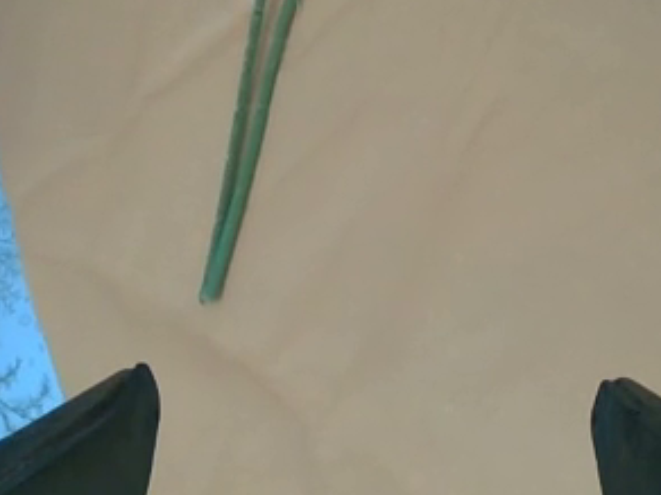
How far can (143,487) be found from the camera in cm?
14.3

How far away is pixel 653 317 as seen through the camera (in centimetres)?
28.8

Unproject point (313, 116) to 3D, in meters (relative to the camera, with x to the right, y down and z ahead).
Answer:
(-0.007, -0.056, 0.384)

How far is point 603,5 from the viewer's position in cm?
30.4

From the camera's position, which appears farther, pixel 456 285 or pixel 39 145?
pixel 39 145

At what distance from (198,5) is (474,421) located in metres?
0.24

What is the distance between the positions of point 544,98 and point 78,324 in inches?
11.17

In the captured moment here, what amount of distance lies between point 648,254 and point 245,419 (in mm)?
197

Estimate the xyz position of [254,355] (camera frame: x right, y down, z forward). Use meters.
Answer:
(-0.034, 0.049, 0.399)

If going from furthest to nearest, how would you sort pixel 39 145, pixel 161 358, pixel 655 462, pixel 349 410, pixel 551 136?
pixel 39 145 → pixel 161 358 → pixel 349 410 → pixel 551 136 → pixel 655 462

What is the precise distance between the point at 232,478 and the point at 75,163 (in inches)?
7.60

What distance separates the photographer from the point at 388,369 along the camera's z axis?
0.35 m

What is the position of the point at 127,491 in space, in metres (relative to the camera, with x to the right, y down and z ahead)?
(-0.030, 0.037, 0.133)

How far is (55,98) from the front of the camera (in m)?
0.50

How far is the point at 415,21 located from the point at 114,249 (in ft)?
0.67

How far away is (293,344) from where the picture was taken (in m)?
0.39

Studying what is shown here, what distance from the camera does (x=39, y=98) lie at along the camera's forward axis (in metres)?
0.51

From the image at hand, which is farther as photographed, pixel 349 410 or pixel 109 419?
pixel 349 410

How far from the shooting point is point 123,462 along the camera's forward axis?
0.432 feet

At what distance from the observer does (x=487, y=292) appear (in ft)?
1.07

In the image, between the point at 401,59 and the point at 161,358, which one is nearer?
the point at 401,59

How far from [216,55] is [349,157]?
3.78 inches

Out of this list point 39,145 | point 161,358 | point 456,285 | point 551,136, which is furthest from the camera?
point 39,145
